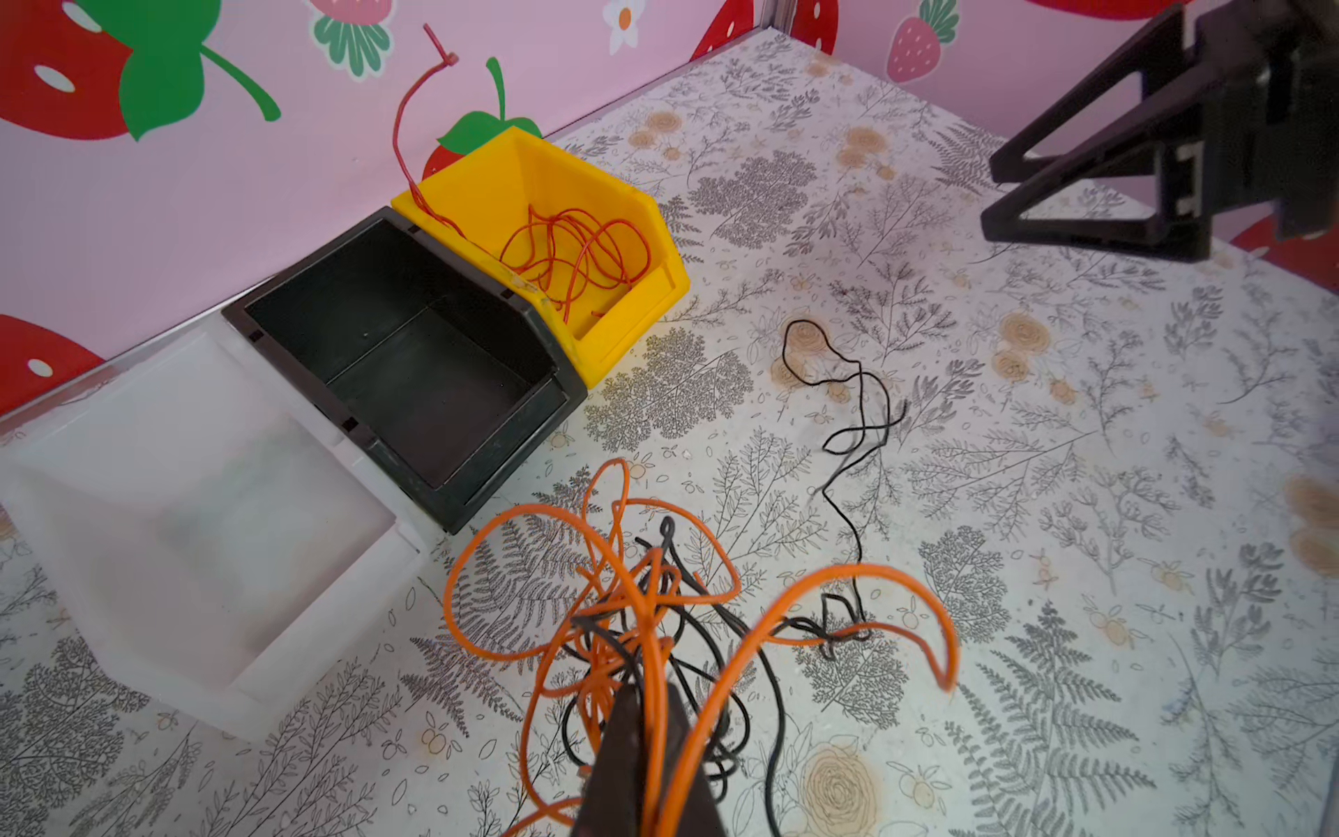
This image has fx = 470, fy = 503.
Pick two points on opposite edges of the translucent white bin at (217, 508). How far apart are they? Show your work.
True span ≈ 19.0 cm
Opposite edges: (104, 386), (317, 680)
Apparent span = √((317 - 104)² + (680 - 386)²) = 363 px
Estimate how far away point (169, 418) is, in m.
0.27
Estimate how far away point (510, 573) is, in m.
0.29
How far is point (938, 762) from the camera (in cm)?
24.8
